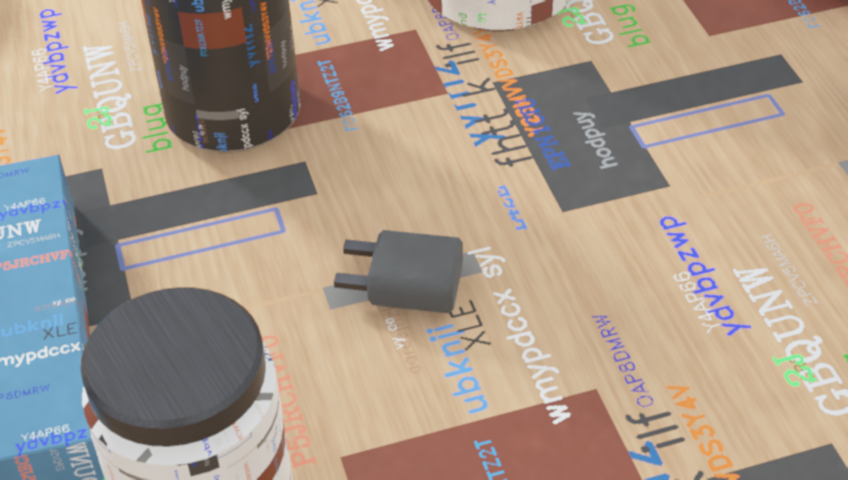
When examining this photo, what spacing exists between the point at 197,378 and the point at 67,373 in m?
0.12

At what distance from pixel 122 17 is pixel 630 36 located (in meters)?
0.30

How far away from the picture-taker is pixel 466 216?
708 mm

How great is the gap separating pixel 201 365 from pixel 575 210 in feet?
0.86

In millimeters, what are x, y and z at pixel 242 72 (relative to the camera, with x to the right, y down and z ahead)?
(-91, -84, 704)

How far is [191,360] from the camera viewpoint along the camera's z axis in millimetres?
508

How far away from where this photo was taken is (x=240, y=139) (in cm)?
73.4

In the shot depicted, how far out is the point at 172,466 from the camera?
19.74 inches

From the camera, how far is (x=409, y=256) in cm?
66.0

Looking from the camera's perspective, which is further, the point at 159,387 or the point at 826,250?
the point at 826,250

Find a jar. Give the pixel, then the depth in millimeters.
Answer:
[183, 391], 498 millimeters

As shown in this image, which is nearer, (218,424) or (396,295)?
(218,424)

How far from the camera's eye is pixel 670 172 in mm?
727

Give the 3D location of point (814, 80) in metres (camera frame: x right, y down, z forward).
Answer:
(0.215, -0.088, 0.775)

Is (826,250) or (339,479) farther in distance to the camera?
(826,250)

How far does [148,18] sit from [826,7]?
1.288 feet

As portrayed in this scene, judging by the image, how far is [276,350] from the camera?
2.134 feet

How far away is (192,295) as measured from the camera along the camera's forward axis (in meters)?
0.53
